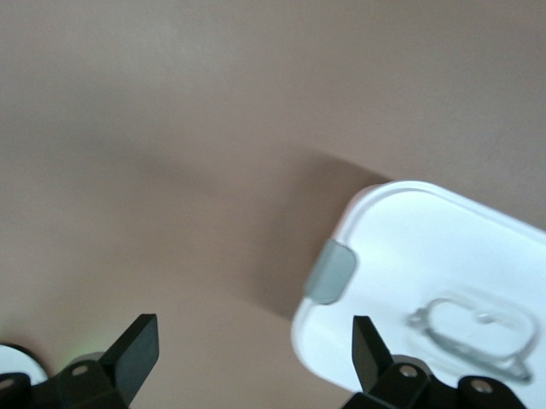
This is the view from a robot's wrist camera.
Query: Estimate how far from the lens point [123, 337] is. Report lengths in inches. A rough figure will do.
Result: 5 inches.
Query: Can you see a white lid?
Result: Yes.
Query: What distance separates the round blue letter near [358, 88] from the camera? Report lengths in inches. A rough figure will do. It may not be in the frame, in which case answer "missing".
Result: missing
